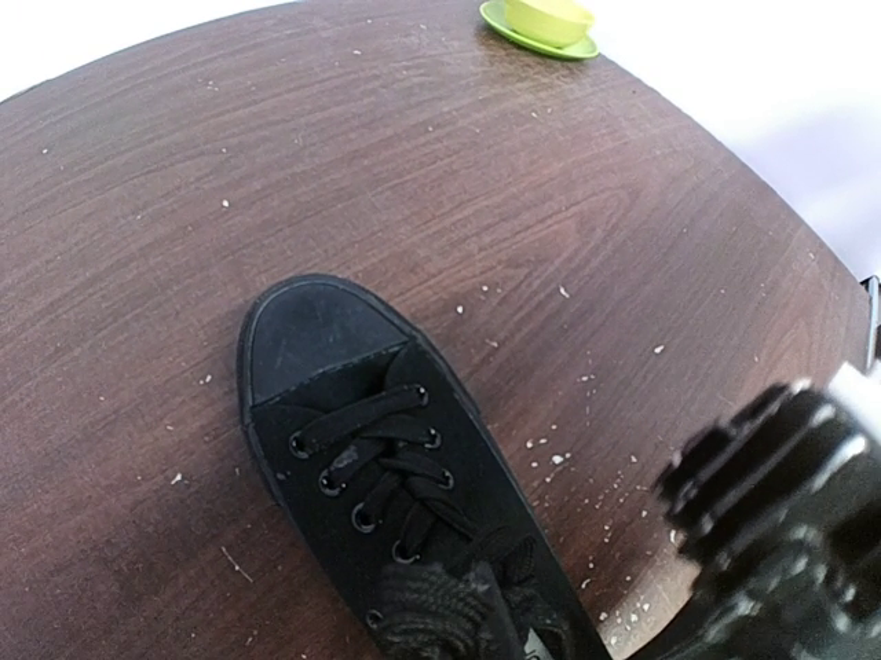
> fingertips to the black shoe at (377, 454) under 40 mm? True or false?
False.
